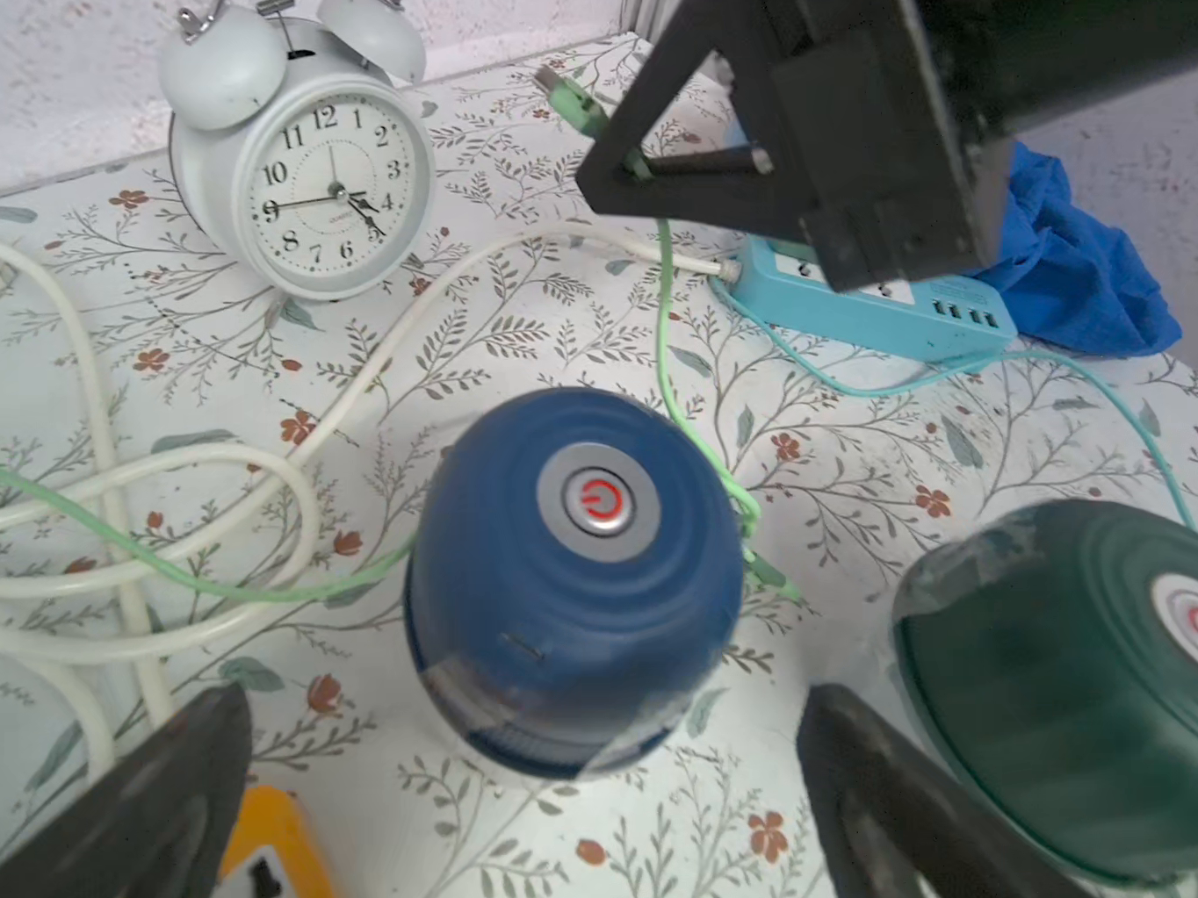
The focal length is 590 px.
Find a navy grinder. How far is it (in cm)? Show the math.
Location: (573, 582)
Endpoints: (417, 534), (731, 636)
Apparent size = √((731 − 417)² + (636 − 534)²) = 330 px
Physical size ≈ 7.6 cm
Depth = focal length × physical size ÷ apparent size = 590 × 7.6 ÷ 330 = 13.6 cm
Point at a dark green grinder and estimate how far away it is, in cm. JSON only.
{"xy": [1124, 709], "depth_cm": 13.4}
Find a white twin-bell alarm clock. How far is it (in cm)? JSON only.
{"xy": [303, 162], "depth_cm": 24.1}
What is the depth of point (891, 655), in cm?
19.4
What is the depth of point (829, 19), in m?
0.108
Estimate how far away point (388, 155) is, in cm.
26.6
